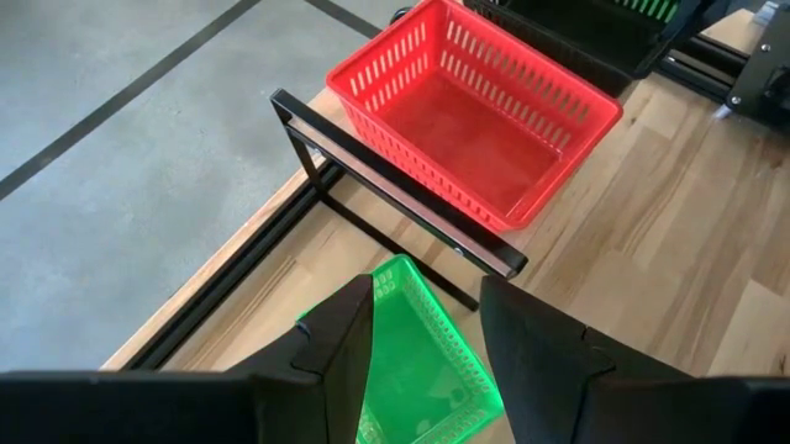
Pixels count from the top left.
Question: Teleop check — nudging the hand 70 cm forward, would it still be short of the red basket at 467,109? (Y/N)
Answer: N

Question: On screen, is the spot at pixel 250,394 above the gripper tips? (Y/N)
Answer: N.

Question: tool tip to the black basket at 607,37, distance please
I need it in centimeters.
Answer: Roughly 33.4 cm.

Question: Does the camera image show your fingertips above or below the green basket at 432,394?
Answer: The fingertips appear above the green basket at 432,394 in the camera image.

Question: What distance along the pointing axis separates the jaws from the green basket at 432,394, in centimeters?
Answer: Around 19.3 cm forward.

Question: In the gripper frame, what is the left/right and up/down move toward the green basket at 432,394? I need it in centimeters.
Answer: The sideways and vertical offset from the gripper's axis to the green basket at 432,394 is 2.1 cm right and 21.4 cm down.

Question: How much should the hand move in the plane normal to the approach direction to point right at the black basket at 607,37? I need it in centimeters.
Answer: To center the black basket at 607,37 on the tool axis, the gripper moves 16.7 cm right and 9.1 cm up.

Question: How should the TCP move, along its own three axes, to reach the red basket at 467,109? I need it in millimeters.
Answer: The TCP reaches the red basket at 467,109 after a tool-frame translation of 50 mm right, 32 mm up and 267 mm forward.

